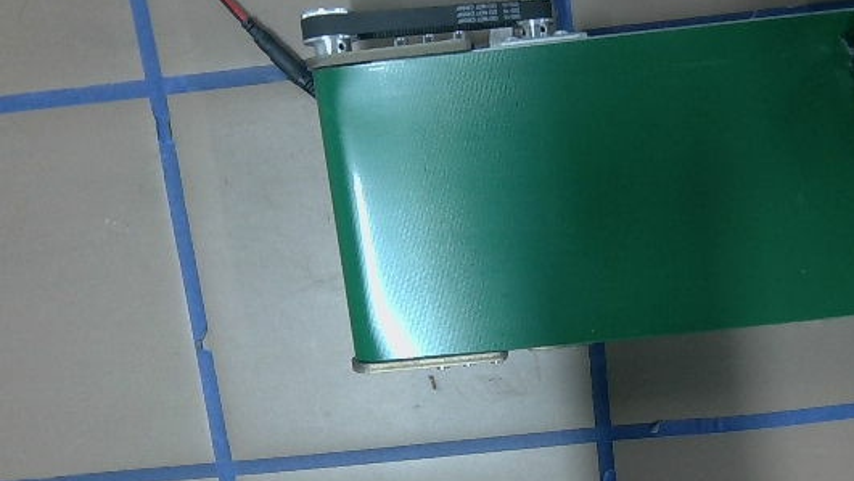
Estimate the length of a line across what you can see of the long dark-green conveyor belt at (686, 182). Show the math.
True span ≈ 14.7 cm
Edge pixels: (671, 30), (702, 330)
Span in pixels = sqrt((702 - 671)^2 + (330 - 30)^2) = 302 px
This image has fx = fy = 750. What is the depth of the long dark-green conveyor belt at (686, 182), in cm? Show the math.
Depth = focal length * true span / span in pixels = 750 * 14.7 / 302 = 36.5 cm
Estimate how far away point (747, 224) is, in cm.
36.7
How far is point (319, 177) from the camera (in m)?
0.438
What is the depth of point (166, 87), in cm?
43.0
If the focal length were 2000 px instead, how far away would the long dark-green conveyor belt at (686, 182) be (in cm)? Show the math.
Depth = focal length * true span / span in pixels = 2000 * 14.7 / 302 = 97.4 cm
